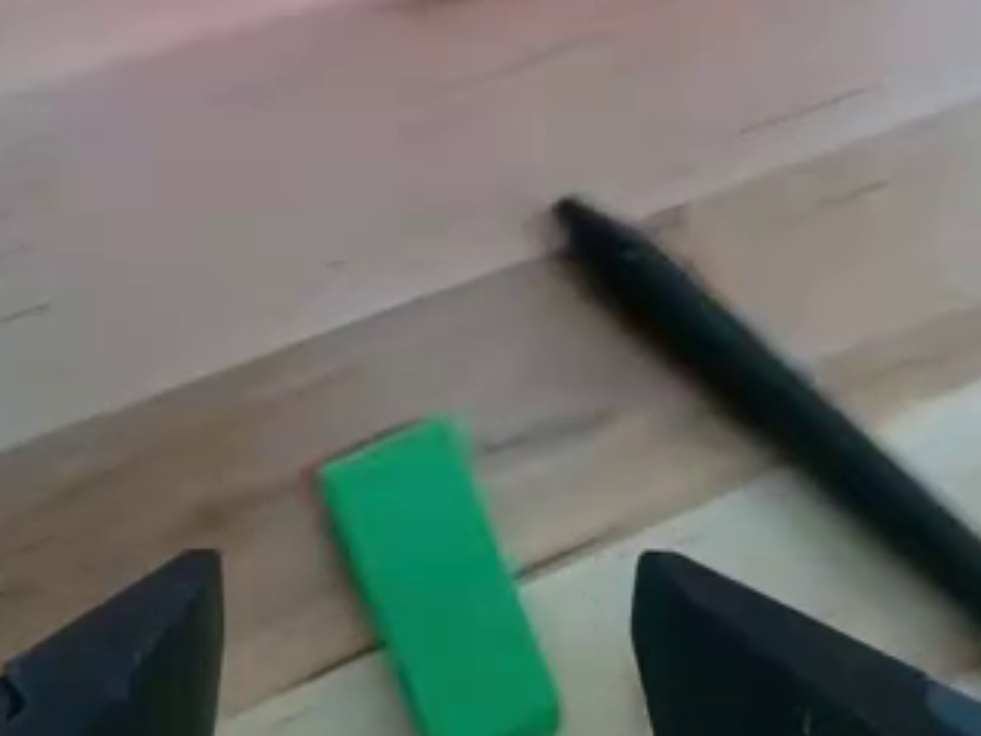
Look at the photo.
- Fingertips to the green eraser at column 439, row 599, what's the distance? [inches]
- 1.1 inches
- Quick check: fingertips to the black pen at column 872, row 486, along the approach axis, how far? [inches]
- 1.7 inches
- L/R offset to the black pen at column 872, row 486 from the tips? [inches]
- right 2.7 inches
